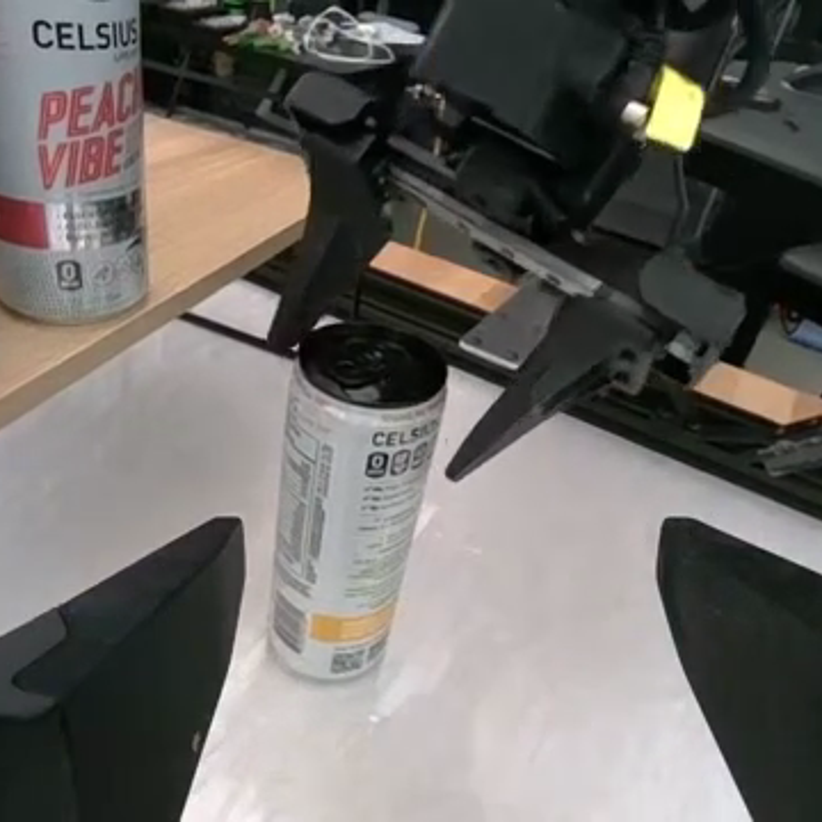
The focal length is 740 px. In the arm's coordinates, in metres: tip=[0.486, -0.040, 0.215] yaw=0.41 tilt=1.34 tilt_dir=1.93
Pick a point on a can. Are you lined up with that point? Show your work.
Can: pixel (352, 503)
Spot straight below the gripper: below the picture
Offset right in the picture ≈ -0.001 m
Offset up in the picture ≈ 0.127 m
Picture right, in the arm's axes = (cos(yaw), sin(yaw)) = (cos(0.41), sin(0.41)) = (0.917, 0.399)
Picture up, in the arm's axes = (-sin(yaw), cos(yaw)) = (-0.399, 0.917)
Move = offset right × picture right + offset up × picture up = -0.001 × (0.917, 0.399) + 0.127 × (-0.399, 0.917) = (-0.052, 0.116) m
New position = tip + move = (0.486, -0.040) + (-0.052, 0.116) = (0.434, 0.076) m
Length of the move = √((-0.052)² + 0.116²) = 0.127 m
Lined up (within 0.02 m)? 0.127 ≥ 0.02, so no
